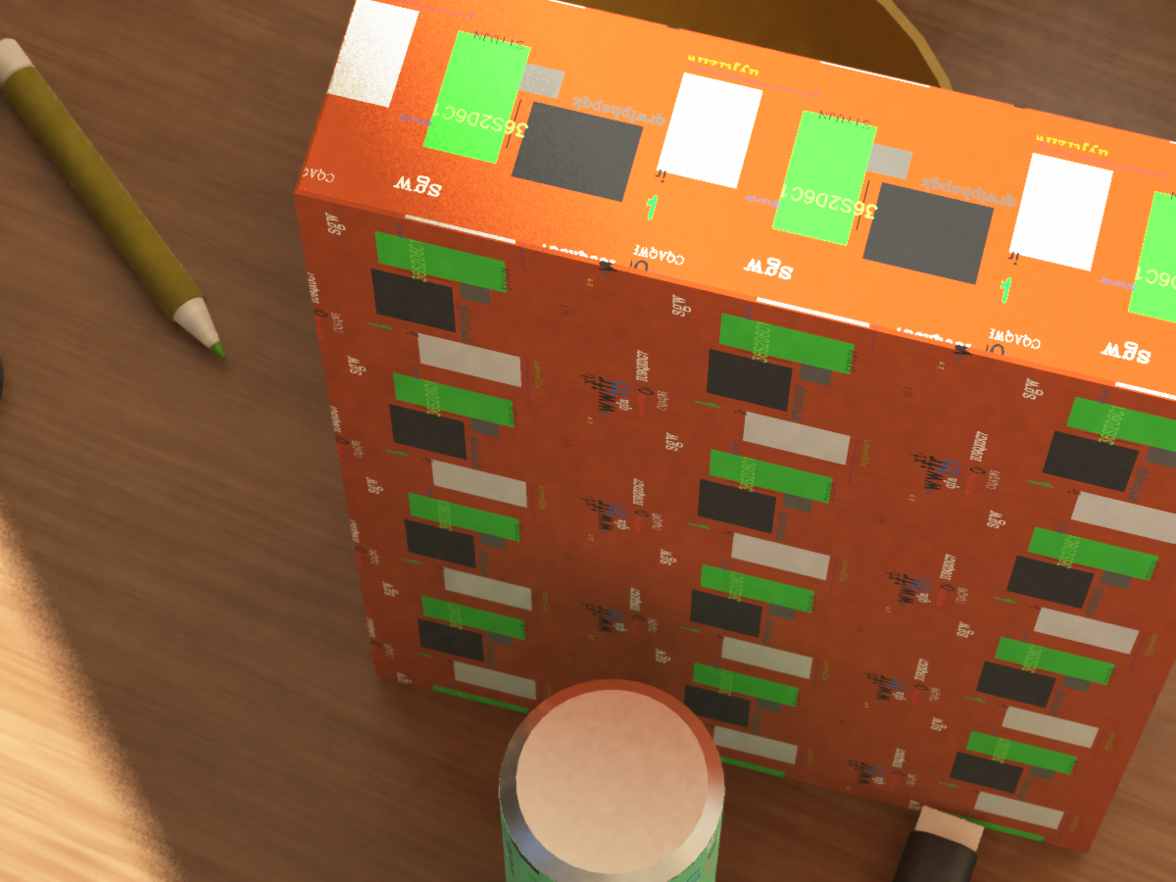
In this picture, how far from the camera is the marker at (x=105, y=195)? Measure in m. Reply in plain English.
The camera is 1.054 m from the marker at (x=105, y=195).
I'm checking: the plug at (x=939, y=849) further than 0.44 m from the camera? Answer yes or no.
yes
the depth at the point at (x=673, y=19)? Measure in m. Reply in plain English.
Its depth is about 1.063 m.
